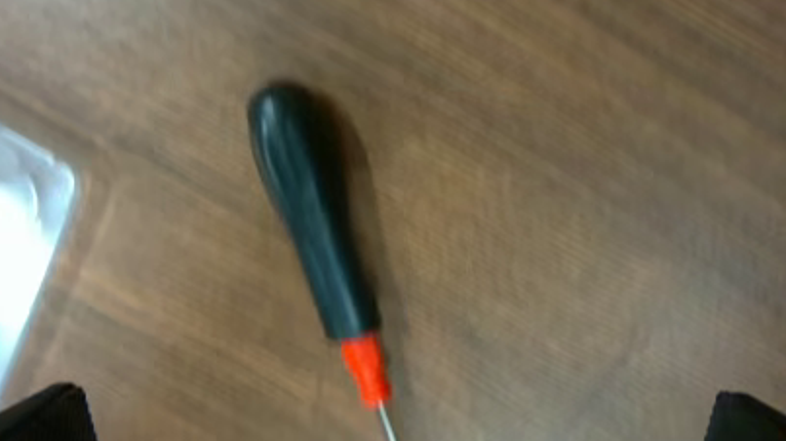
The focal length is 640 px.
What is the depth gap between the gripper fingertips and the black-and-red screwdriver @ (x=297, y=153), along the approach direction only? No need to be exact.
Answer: Estimated 8 cm.
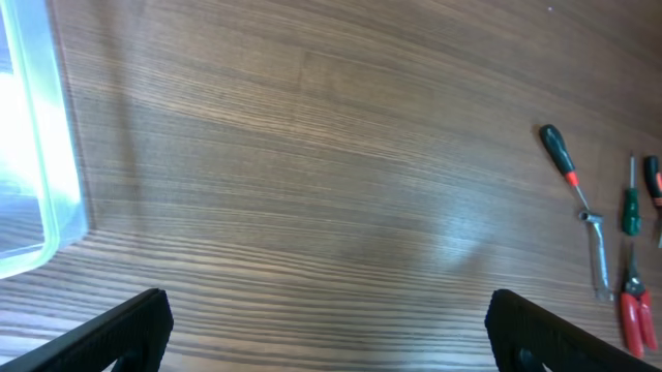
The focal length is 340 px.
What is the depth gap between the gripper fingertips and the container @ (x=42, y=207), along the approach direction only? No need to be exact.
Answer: Estimated 18 cm.
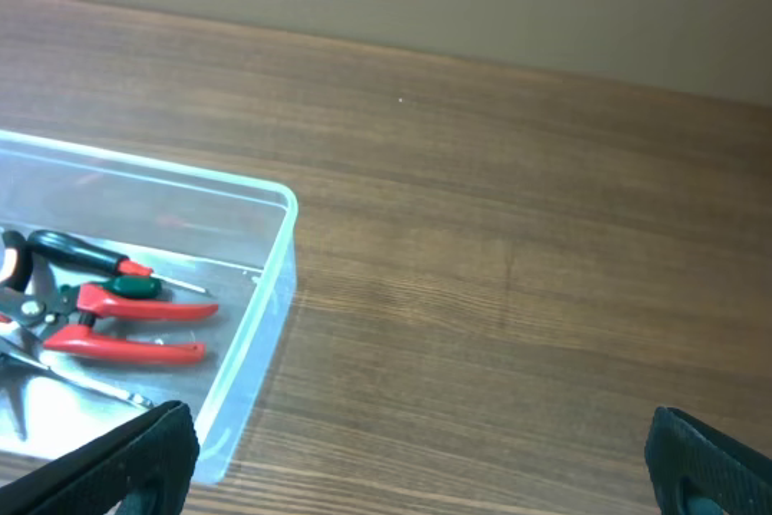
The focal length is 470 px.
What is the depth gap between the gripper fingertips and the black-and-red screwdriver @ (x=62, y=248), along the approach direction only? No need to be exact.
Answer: Estimated 25 cm.
